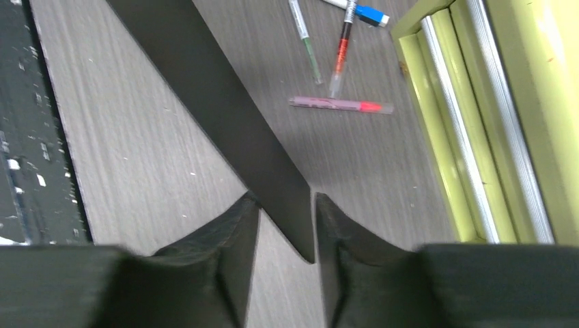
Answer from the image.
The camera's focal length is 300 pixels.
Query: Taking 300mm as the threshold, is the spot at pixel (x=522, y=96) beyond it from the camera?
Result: No
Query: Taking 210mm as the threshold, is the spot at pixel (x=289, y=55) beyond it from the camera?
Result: Yes
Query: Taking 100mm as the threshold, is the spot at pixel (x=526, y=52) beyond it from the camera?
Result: Yes
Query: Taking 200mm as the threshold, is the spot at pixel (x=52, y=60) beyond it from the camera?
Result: Yes
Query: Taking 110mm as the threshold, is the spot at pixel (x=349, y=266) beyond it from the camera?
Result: No
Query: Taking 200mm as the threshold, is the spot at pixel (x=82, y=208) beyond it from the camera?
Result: Yes
